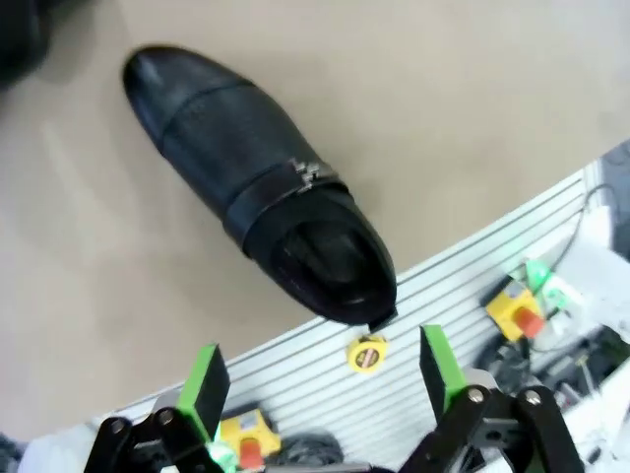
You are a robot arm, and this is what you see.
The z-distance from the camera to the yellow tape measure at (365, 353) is 0.533 m.
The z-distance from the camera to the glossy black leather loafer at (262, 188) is 0.213 m.
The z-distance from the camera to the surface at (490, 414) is 0.089 m.
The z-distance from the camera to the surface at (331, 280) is 0.245 m.
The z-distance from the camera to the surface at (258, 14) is 0.244 m.
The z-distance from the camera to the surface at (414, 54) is 0.278 m.
